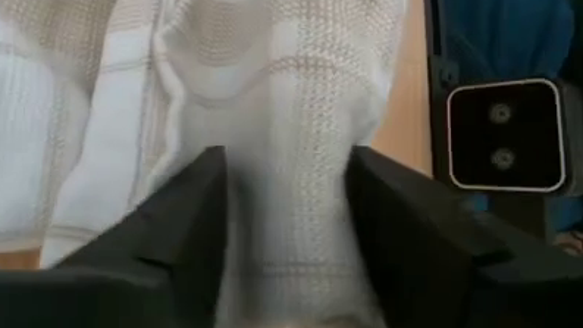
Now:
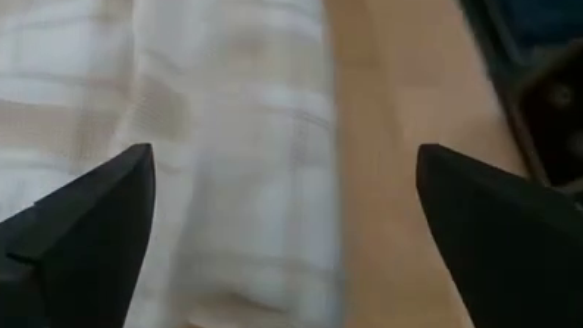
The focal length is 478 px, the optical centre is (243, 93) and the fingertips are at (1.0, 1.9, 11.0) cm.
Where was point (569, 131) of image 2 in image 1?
[495, 146]
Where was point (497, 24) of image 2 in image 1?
[440, 18]
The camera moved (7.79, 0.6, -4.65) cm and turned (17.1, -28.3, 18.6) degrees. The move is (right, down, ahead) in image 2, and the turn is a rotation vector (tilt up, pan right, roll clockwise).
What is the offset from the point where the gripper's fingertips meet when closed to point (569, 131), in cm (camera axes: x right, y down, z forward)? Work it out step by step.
Same point in image 1: (495, 146)
Lens distortion: small
Corrected for the turn = (495, 146) rotated by (-17.1, 28.3, -18.6) degrees = (1038, 178)
Parallax in x = 1038 - 569 = 469 px
Pixels from centre = 1038 - 243 = 795 px
Depth = (focal length * move right - pixels from centre * move ahead) / parallax = (478 * 7.79 - 795 * (-4.65)) / 469 = (3723.62 - (-3696.75)) / 469 = 7420.37 / 469 = 15.8 cm
Right of the camera = (x - centre x) * depth / focal length = (569 - 243) * 15.8 / 478 = 10.8 cm
Down from the camera = (y - centre y) * depth / focal length = (131 - 93) * 15.8 / 478 = 1.3 cm
From the fingertips = (right, down, depth) - fingertips = (10.8, 1.3, 15.8) - (1.0, 1.9, 11.0) = (9.8, -0.6, 4.8) cm
Would the fingertips close on that exact spot? no
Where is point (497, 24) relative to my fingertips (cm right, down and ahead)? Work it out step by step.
Same point in image 1: (440, 18)
Lens distortion: small
Corrected for the turn = (440, 18) rotated by (-17.1, 28.3, -18.6) degrees = (778, 30)
Parallax in x = 778 - 497 = 281 px
Pixels from centre = 778 - 243 = 535 px
Depth = (focal length * move right - pixels from centre * move ahead) / parallax = (478 * 7.79 - 535 * (-4.65)) / 281 = (3723.62 - (-2487.75)) / 281 = 6211.37 / 281 = 22.1 cm
Right of the camera = (x - centre x) * depth / focal length = (497 - 243) * 22.1 / 478 = 11.7 cm
Down from the camera = (y - centre y) * depth / focal length = (24 - 93) * 22.1 / 478 = -3.2 cm
From the fingertips = (right, down, depth) - fingertips = (11.7, -3.2, 22.1) - (1.0, 1.9, 11.0) = (10.7, -5.1, 11.1) cm
Would the fingertips close on that exact spot? no
